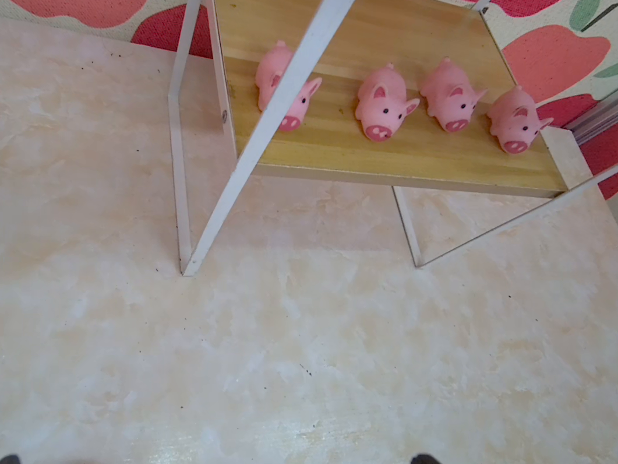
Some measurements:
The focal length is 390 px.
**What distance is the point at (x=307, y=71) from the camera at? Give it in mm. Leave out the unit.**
177

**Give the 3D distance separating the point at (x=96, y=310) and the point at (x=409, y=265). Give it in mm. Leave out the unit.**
352

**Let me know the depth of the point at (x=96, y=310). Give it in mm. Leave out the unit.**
298

